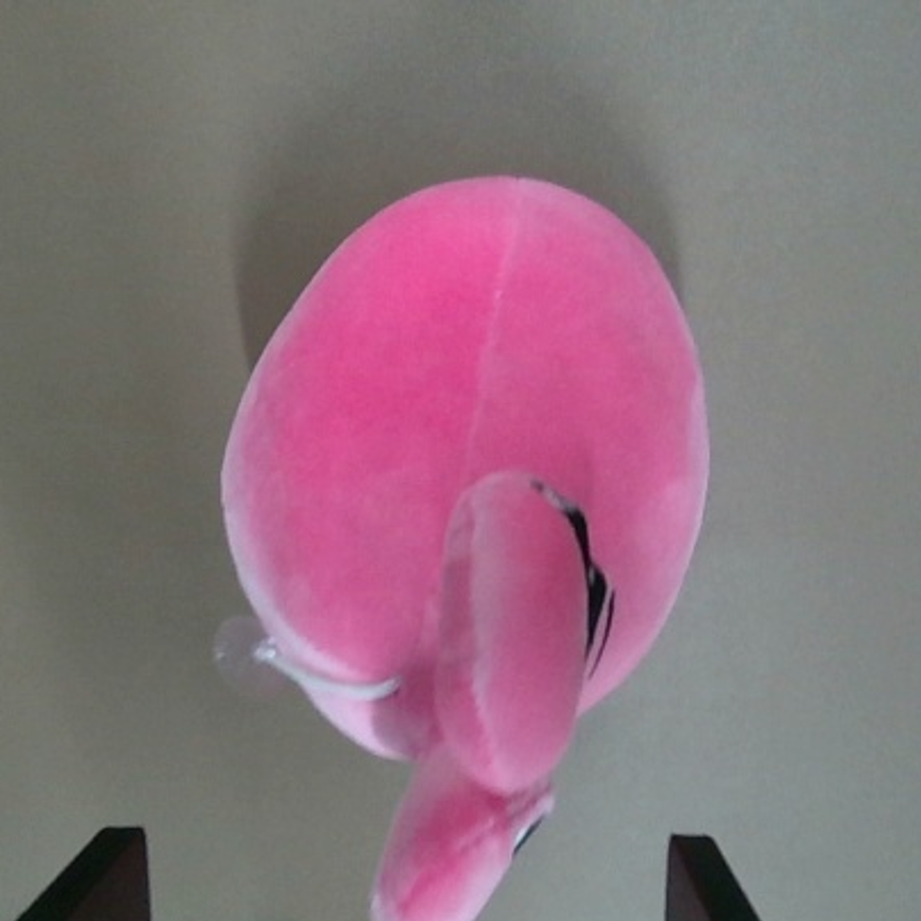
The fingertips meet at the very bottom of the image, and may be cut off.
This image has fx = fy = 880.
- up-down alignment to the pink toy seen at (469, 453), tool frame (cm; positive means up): 8.2
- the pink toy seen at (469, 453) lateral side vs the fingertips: right
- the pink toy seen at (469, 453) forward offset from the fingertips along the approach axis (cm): 4.4
